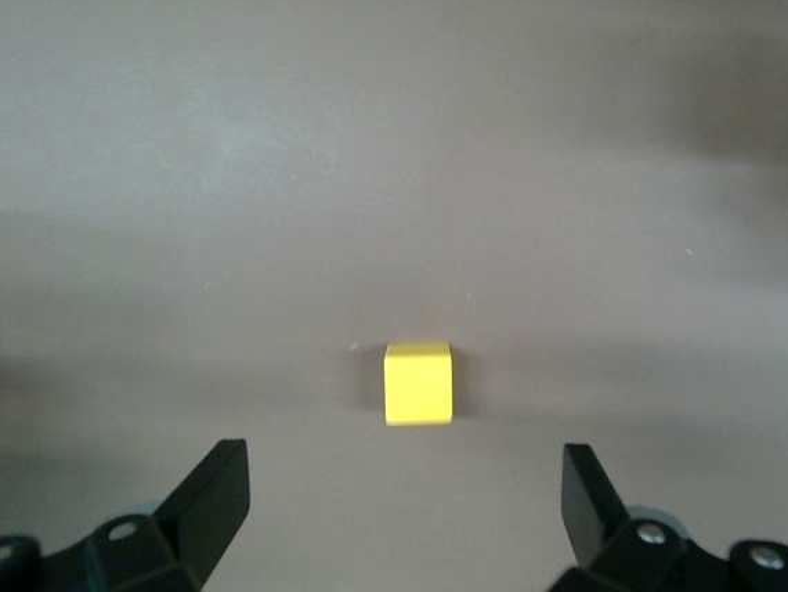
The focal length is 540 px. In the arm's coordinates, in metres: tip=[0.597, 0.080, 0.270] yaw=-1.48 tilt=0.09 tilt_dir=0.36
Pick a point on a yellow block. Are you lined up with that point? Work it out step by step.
Yellow block: at (416, 367)
Spot straight below the gripper: (437, 324)
Offset right in the image ≈ -0.013 m
Offset up in the image ≈ -0.024 m
Image right, in the arm's axes = (cos(yaw), sin(yaw)) = (cos(-1.48), sin(-1.48)) = (0.091, -0.996)
Image up, in the arm's axes = (-sin(yaw), cos(yaw)) = (0.996, 0.091)
Move = offset right × image right + offset up × image up = -0.013 × (0.091, -0.996) + (-0.024) × (0.996, 0.091) = (-0.025, 0.011) m
Target = tip + move = (0.597, 0.080) + (-0.025, 0.011) = (0.572, 0.091) m
Length of the move = √((-0.025)² + 0.011²) = 0.027 m
Lined up (within 0.02 m)? 0.027 ≥ 0.02, so no
